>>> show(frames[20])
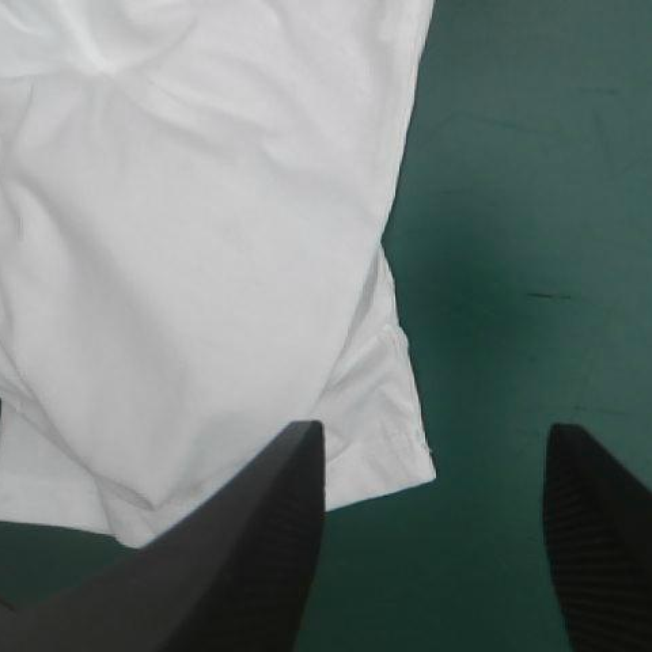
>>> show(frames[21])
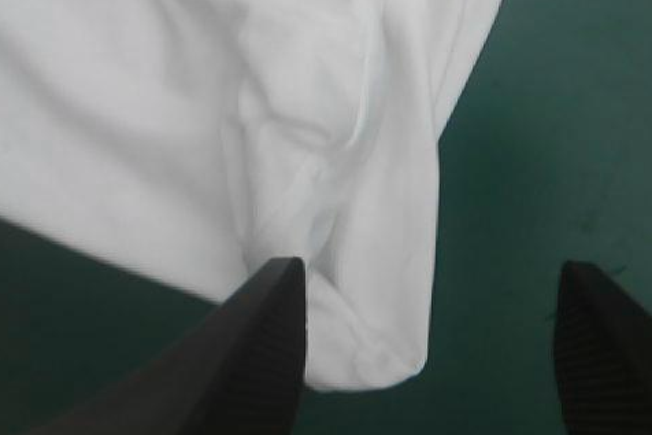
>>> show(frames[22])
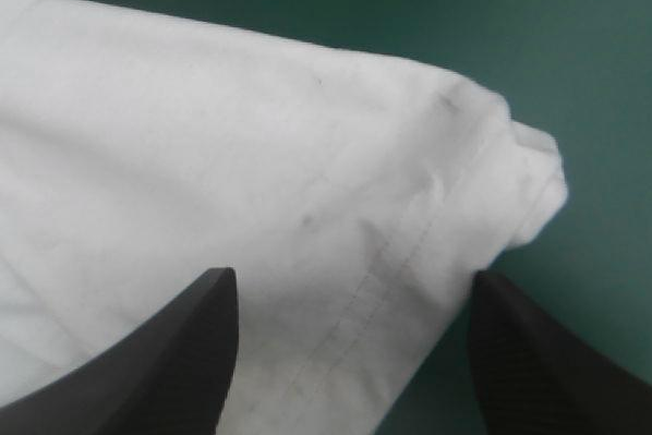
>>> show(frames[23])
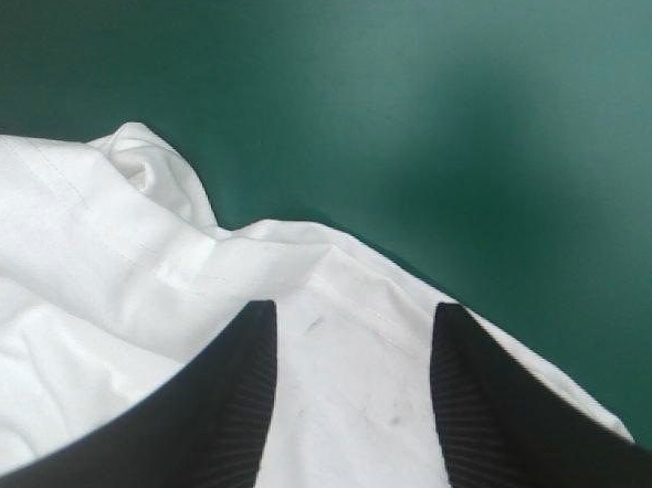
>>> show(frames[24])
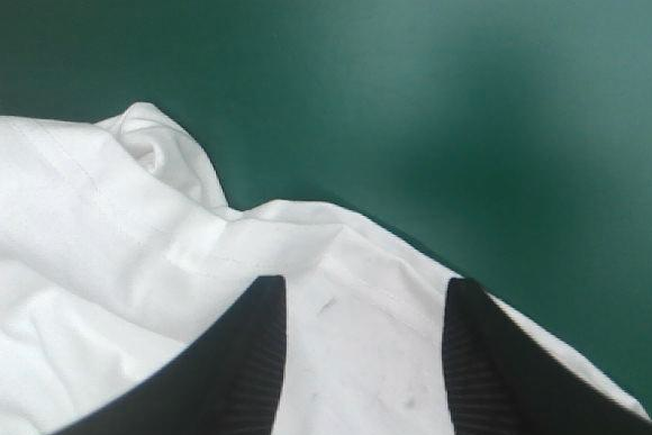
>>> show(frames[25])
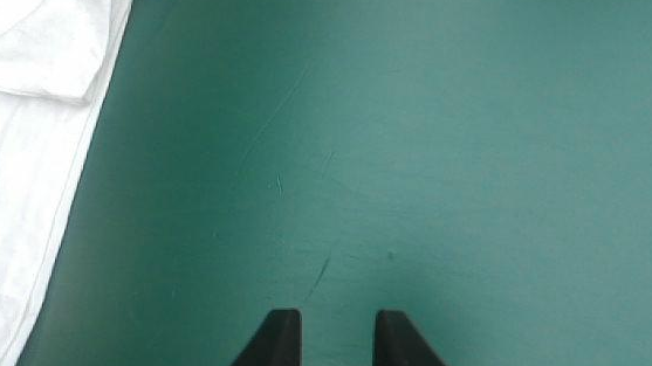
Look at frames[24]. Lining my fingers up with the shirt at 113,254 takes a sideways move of 9.7 centimetres to the left.
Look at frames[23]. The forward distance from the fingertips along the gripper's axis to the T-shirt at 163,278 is 8.3 centimetres.
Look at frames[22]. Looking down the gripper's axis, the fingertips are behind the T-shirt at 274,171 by 3.4 centimetres.
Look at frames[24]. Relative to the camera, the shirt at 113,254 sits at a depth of 21.8 centimetres.
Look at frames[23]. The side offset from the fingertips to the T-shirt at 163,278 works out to 7.3 centimetres to the left.
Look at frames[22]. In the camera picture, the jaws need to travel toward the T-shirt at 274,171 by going up.
